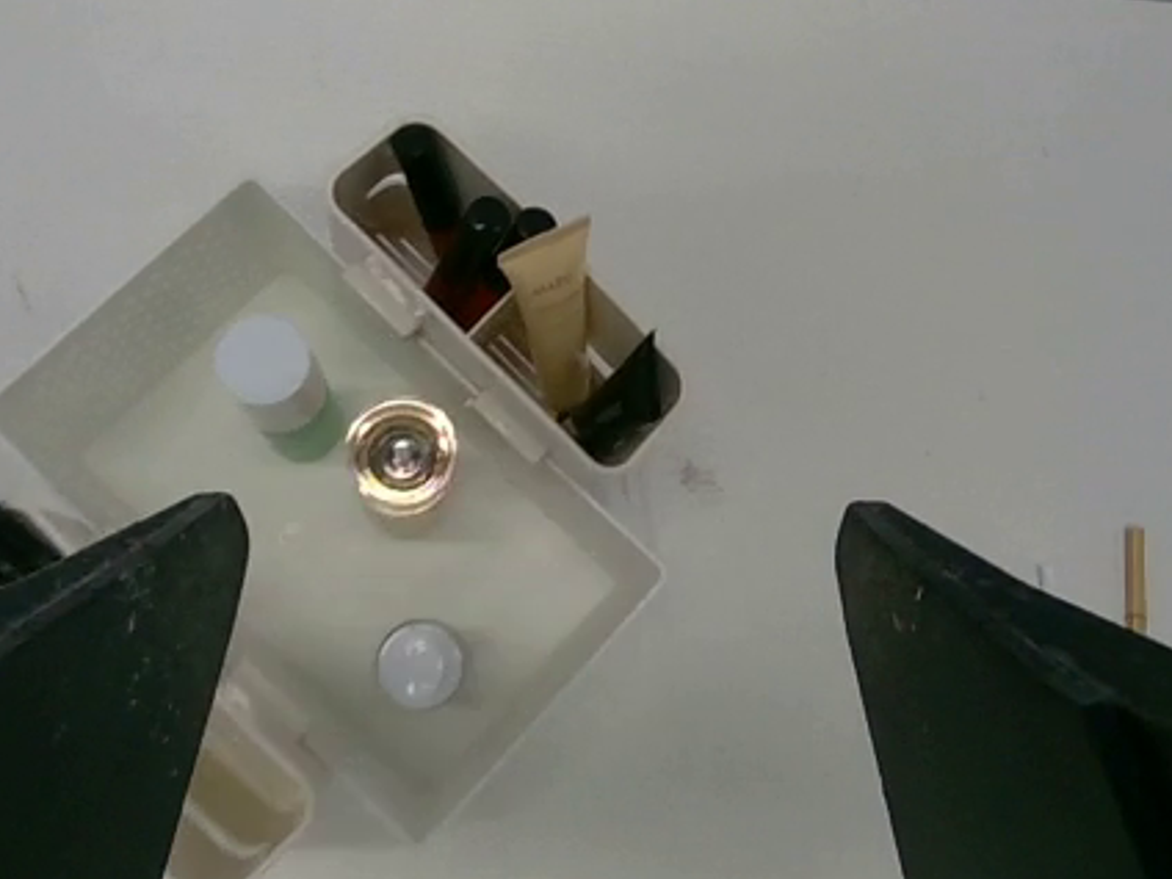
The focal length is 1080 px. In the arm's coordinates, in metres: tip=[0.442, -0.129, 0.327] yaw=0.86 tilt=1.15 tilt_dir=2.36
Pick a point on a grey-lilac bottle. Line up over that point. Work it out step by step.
Grey-lilac bottle: pixel (421, 667)
Where the gripper would land: (445, 625)
Offset right in the picture ≈ -0.012 m
Offset up in the picture ≈ -0.018 m
Picture right, in the arm's axes = (cos(yaw), sin(yaw)) = (cos(0.86), sin(0.86)) = (0.652, 0.758)
Picture up, in the arm's axes = (-sin(yaw), cos(yaw)) = (-0.758, 0.652)
Move = offset right × picture right + offset up × picture up = -0.012 × (0.652, 0.758) + (-0.018) × (-0.758, 0.652) = (0.006, -0.021) m
Goal = tip + move = (0.442, -0.129) + (0.006, -0.021) = (0.448, -0.150) m
Length of the move = √(0.006² + (-0.021)²) = 0.022 m
Lined up before the move (within 0.02 m)? 0.022 ≥ 0.02, so no
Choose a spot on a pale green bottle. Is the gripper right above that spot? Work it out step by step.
Pale green bottle: pixel (272, 380)
Where the gripper would land: (445, 625)
Offset right in the picture ≈ -0.062 m
Offset up in the picture ≈ 0.068 m
Picture right, in the arm's axes = (cos(yaw), sin(yaw)) = (cos(0.86), sin(0.86)) = (0.652, 0.758)
Picture up, in the arm's axes = (-sin(yaw), cos(yaw)) = (-0.758, 0.652)
Move = offset right × picture right + offset up × picture up = -0.062 × (0.652, 0.758) + 0.068 × (-0.758, 0.652) = (-0.092, -0.003) m
Goal = tip + move = (0.442, -0.129) + (-0.092, -0.003) = (0.350, -0.132) m
Length of the move = √((-0.092)² + (-0.003)²) = 0.092 m
Lined up (within 0.02 m)? 0.092 ≥ 0.02, so no
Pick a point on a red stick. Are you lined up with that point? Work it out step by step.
Red stick: pixel (468, 269)
Where the gripper would land: (445, 625)
Offset right in the picture ≈ -0.003 m
Offset up in the picture ≈ 0.103 m
Picture right, in the arm's axes = (cos(yaw), sin(yaw)) = (cos(0.86), sin(0.86)) = (0.652, 0.758)
Picture up, in the arm's axes = (-sin(yaw), cos(yaw)) = (-0.758, 0.652)
Move = offset right × picture right + offset up × picture up = -0.003 × (0.652, 0.758) + 0.103 × (-0.758, 0.652) = (-0.080, 0.065) m
Goal = tip + move = (0.442, -0.129) + (-0.080, 0.065) = (0.362, -0.064) m
Length of the move = √((-0.080)² + 0.065²) = 0.103 m
Lined up (within 0.02 m)? 0.103 ≥ 0.02, so no
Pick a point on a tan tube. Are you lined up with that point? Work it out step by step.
Tan tube: pixel (545, 302)
Where the gripper would land: (445, 625)
Offset right in the picture ≈ 0.021 m
Offset up in the picture ≈ 0.089 m
Picture right, in the arm's axes = (cos(yaw), sin(yaw)) = (cos(0.86), sin(0.86)) = (0.652, 0.758)
Picture up, in the arm's axes = (-sin(yaw), cos(yaw)) = (-0.758, 0.652)
Move = offset right × picture right + offset up × picture up = 0.021 × (0.652, 0.758) + 0.089 × (-0.758, 0.652) = (-0.054, 0.074) m
Goal = tip + move = (0.442, -0.129) + (-0.054, 0.074) = (0.388, -0.055) m
Length of the move = √((-0.054)² + 0.074²) = 0.092 m
Lined up (within 0.02 m)? 0.092 ≥ 0.02, so no
